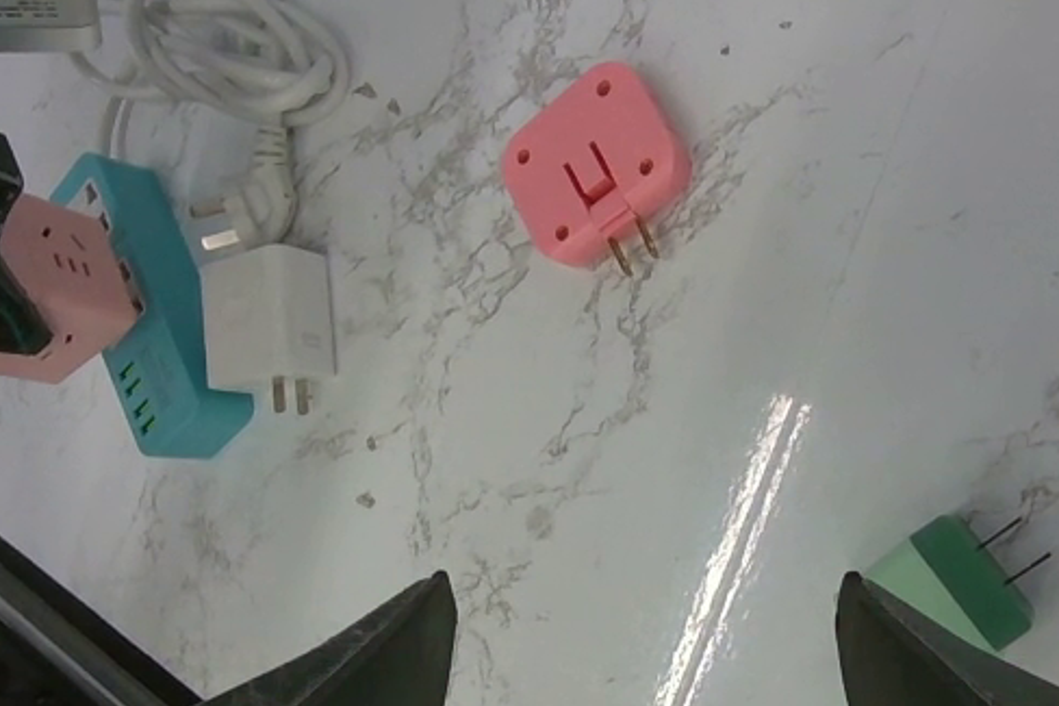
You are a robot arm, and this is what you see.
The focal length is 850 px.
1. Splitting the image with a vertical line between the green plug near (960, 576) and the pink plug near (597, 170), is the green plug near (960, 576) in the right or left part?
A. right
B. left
A.
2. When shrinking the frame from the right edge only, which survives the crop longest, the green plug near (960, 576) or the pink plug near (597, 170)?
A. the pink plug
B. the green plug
A.
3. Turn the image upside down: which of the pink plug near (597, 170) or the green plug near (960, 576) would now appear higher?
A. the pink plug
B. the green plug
B.
